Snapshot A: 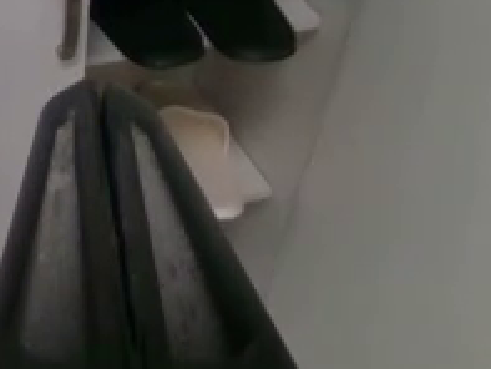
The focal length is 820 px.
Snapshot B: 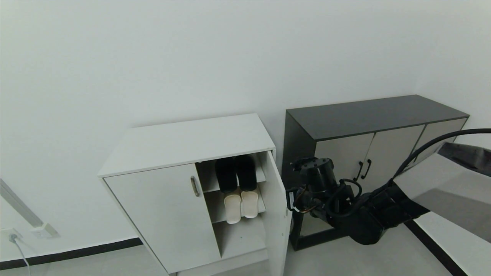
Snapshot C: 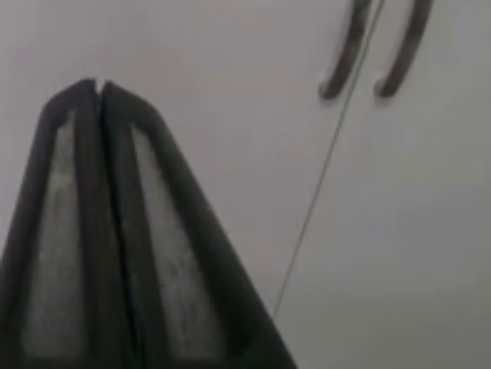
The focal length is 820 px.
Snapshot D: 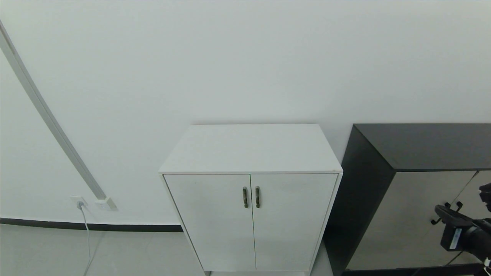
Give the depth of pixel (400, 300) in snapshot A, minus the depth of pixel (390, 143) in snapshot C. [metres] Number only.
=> 0.116
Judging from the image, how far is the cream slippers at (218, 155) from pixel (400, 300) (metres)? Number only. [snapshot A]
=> 0.231
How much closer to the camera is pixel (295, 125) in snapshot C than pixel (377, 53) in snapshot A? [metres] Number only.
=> 0.100
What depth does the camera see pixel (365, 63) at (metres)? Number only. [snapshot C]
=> 0.511
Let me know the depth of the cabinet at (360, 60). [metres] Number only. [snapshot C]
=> 0.510
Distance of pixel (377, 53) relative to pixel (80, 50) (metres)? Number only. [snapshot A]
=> 0.234
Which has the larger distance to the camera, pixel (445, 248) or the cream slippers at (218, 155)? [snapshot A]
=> cream slippers at (218, 155)
